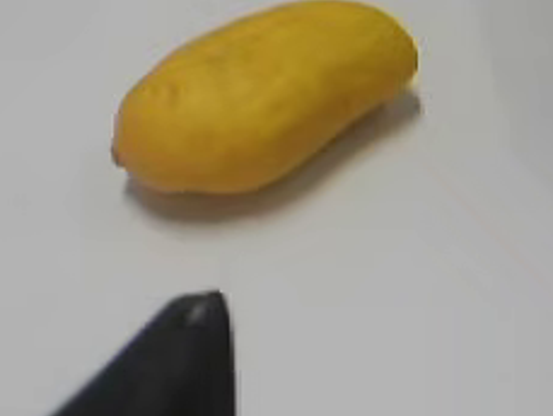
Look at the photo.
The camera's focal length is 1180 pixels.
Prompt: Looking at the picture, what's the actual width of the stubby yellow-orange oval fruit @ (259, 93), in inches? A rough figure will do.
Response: 2 inches

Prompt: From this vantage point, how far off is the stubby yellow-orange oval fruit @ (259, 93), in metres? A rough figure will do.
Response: 0.41 metres

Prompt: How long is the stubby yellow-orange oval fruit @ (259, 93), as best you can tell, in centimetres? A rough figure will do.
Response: 12 centimetres

